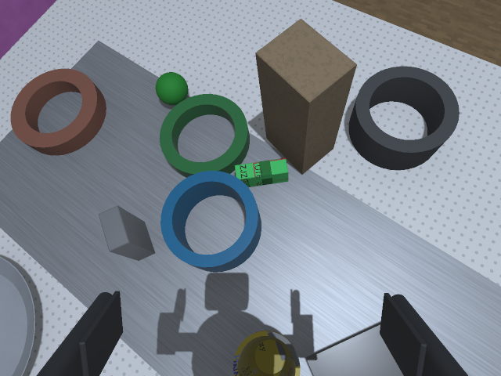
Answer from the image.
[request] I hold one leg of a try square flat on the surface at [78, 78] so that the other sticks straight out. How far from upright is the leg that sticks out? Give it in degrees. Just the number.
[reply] 0
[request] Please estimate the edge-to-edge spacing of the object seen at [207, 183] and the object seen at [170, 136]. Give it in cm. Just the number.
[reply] 0.7
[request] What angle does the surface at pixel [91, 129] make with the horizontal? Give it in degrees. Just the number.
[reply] 90
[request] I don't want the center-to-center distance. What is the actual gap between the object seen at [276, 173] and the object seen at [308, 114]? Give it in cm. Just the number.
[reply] 0.8
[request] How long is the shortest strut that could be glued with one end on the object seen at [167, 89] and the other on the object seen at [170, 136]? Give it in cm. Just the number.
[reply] 0.6
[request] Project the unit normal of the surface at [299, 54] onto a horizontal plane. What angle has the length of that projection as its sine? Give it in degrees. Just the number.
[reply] 0
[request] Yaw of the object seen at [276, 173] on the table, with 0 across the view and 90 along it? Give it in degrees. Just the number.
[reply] 7
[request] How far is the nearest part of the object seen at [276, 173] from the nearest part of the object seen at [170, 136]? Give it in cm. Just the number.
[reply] 0.7
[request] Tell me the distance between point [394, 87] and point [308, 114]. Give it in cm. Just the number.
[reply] 17.6
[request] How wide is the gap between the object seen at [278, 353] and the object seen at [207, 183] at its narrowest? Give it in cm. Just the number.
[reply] 6.8
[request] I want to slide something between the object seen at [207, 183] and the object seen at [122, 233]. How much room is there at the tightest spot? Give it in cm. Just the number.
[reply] 2.6
